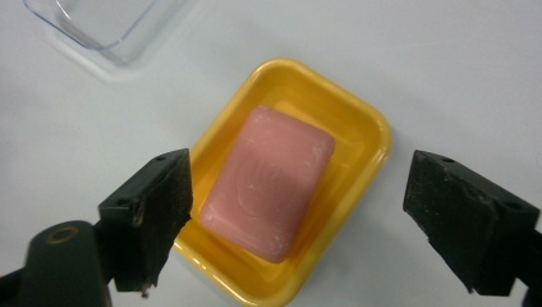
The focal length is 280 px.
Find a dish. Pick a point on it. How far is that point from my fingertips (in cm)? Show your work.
Where the fingertips would meet: at (292, 169), depth ≈ 11.2 cm
Dish: at (283, 86), depth ≈ 18.0 cm
Forward = object depth − fingertip depth = 18.0 − 11.2 = 6.8 cm
Right of the fingertips ≈ -0.1 cm
Down from the fingertips ≈ -5.0 cm
Distance = √(forward² + right² + down²) = √(6.8² + (-0.1)² + (-5.0)²) = 8.4 cm
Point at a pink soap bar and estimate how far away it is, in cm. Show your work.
Pixel: (260, 195)
Edge pixels: (238, 243), (299, 120)
Size in the image = √((299 − 238)² + (243 − 120)²) = 137 px
Real size ≈ 7.3 cm
Distance from the camera = focal length × real size / size in the image = 280 × 7.3 / 137 = 14.9 cm
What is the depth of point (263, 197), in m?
0.14
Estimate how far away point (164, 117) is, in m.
0.20
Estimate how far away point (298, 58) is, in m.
0.21
